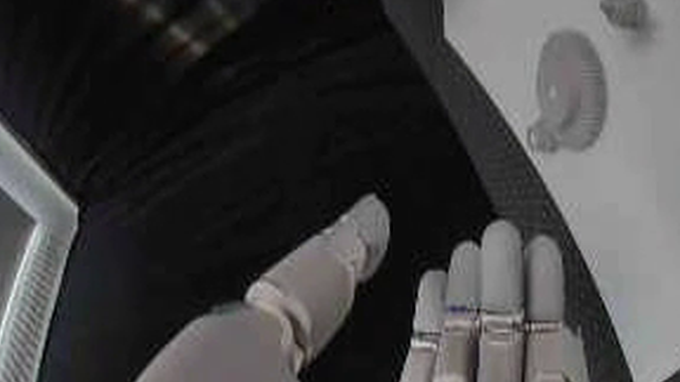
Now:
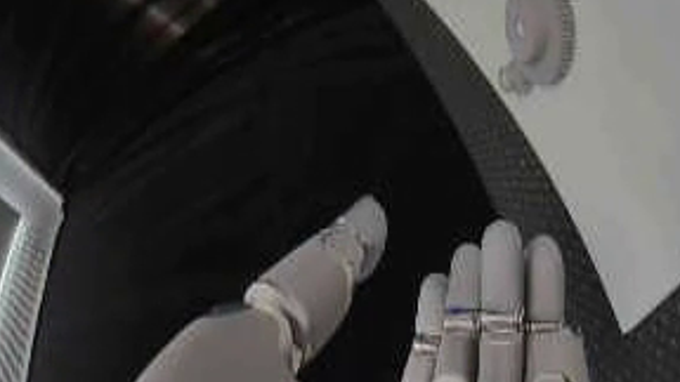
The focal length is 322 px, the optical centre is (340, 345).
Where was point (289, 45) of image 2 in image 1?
[308, 71]
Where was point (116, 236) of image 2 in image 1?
[131, 250]
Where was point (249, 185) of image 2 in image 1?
[264, 208]
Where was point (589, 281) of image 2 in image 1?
[606, 340]
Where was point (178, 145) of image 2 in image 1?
[195, 163]
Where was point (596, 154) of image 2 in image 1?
[620, 221]
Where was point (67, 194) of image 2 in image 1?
[83, 204]
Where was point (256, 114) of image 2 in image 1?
[274, 138]
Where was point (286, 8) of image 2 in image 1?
[307, 34]
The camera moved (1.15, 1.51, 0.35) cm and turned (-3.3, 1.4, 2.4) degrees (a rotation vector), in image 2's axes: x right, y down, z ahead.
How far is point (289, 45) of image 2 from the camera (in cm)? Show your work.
Same point in image 1: (308, 71)
Lens distortion: too large to triangulate
Estimated depth ~ 125.8 cm
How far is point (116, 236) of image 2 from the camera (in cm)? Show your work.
Same point in image 1: (131, 250)
Lens distortion: too large to triangulate
Estimated depth ~ 130.2 cm
